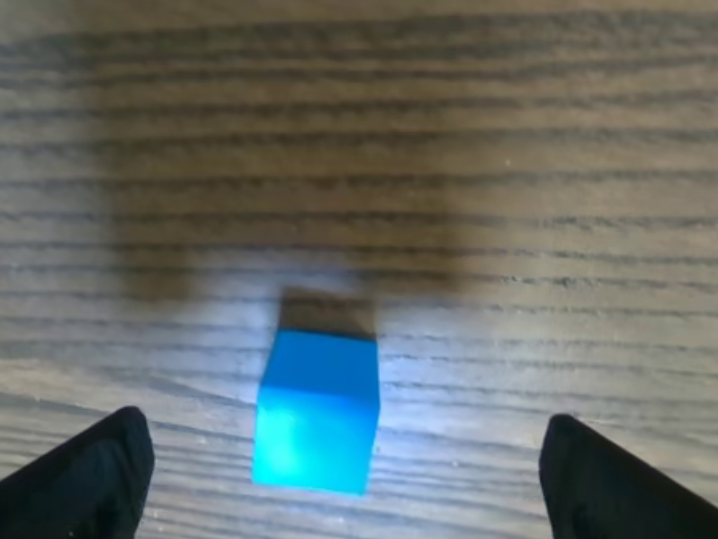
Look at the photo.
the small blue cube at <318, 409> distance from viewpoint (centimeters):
10.9
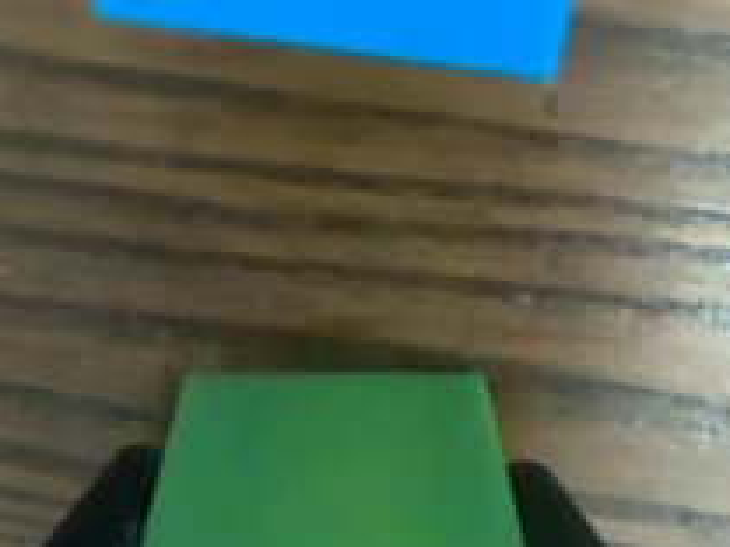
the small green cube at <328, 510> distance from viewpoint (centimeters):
8.3
